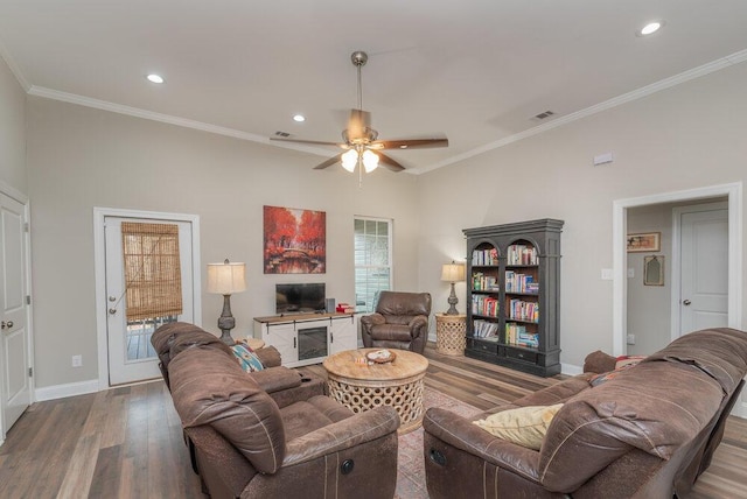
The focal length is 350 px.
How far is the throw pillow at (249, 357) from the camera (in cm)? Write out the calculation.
Endpoints: (238, 343), (256, 371)
True span ≈ 26.5 cm
Apparent span = √((256 − 238)² + (371 − 343)²) = 33 px
Depth = focal length × true span ÷ apparent span = 350 × 26.5 ÷ 33 = 281.1 cm
